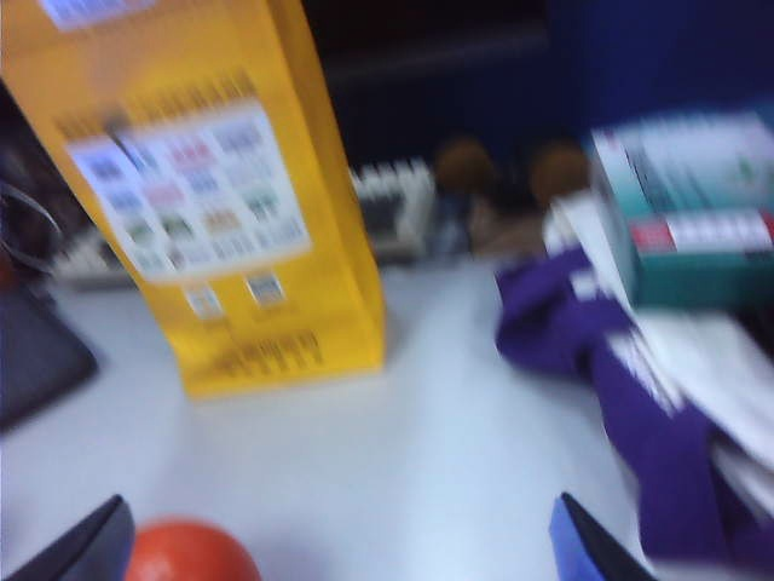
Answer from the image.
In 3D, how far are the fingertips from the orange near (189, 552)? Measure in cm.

Estimated at 15 centimetres.

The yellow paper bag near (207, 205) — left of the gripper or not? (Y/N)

Y

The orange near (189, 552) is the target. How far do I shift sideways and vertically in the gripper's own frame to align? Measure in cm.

It's 7 centimetres left and 12 centimetres down in the gripper's frame.

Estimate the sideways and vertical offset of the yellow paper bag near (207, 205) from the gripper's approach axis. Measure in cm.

You'd move 10 centimetres left and 4 centimetres down.

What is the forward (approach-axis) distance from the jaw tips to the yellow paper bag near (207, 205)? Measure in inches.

9 inches in the pointing direction.

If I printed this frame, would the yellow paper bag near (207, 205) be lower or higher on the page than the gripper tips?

In the frame, the yellow paper bag near (207, 205) appears higher than the gripper tips.

